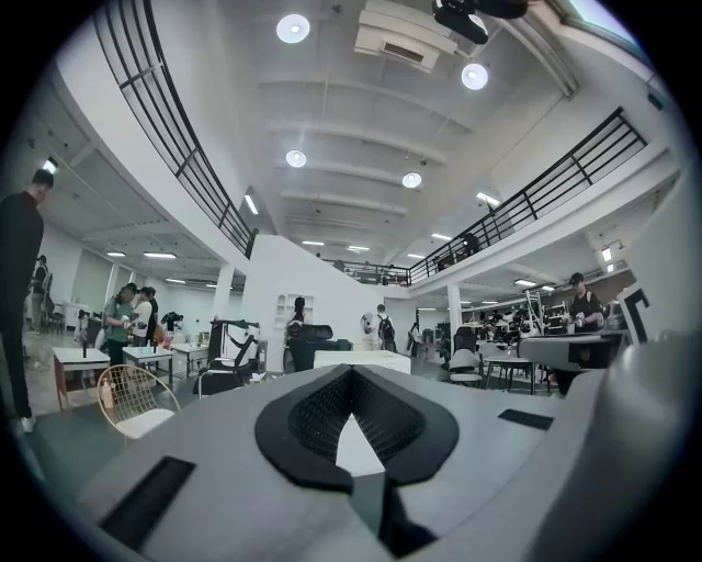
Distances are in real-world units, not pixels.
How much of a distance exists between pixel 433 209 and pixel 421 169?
59.08 inches

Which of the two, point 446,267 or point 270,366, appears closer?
point 270,366

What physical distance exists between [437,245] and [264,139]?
349.94 inches

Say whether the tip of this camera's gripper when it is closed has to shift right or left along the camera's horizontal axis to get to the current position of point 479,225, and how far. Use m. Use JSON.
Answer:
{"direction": "right", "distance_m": 3.809}

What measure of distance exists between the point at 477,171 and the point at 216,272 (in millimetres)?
8796

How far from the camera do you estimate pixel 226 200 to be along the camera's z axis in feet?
10.108

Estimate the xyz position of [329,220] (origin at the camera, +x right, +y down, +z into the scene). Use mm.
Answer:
(-1065, -2978, 7607)

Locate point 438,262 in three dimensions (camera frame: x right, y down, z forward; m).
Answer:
(3.080, -0.695, 5.516)

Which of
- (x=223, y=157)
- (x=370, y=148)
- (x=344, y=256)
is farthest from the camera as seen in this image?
(x=344, y=256)

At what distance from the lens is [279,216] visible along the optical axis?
259.37 inches

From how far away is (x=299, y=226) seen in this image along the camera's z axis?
7.932 m

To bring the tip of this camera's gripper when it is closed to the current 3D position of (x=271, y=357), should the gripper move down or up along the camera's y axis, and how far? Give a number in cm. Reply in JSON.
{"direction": "down", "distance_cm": 173.9}

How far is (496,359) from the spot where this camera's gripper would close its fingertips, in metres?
2.387

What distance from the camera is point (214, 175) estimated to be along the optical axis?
237.0cm

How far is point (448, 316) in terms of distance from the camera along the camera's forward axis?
8.077 m

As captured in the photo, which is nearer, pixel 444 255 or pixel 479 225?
pixel 479 225

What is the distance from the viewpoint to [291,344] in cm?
158.1

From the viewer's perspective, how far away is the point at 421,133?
3.690 metres

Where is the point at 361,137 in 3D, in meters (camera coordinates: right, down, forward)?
(0.273, -4.160, 3.874)

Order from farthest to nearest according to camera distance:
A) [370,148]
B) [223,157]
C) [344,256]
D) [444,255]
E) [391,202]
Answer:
[344,256], [391,202], [444,255], [370,148], [223,157]

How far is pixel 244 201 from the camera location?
18.632 ft

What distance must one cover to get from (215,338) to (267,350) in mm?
1294

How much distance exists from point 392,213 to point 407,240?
1475 millimetres

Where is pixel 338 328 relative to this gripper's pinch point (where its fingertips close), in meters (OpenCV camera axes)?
(-0.376, 1.211, 4.294)

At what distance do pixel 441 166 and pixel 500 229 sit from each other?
3.093 m

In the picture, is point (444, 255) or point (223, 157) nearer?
point (223, 157)

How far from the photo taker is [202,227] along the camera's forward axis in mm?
2304
